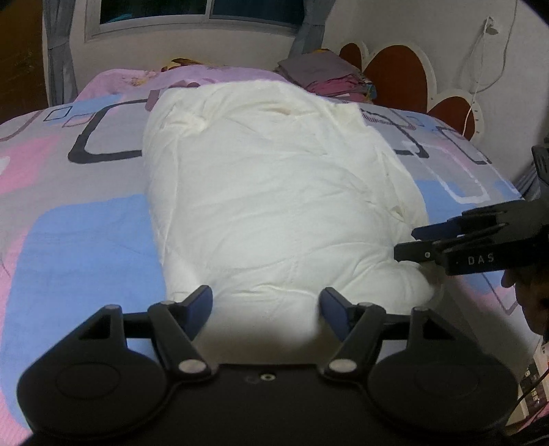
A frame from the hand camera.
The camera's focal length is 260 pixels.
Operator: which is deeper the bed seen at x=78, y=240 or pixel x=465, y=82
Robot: pixel x=465, y=82
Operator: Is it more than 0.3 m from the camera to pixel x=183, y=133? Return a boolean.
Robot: false
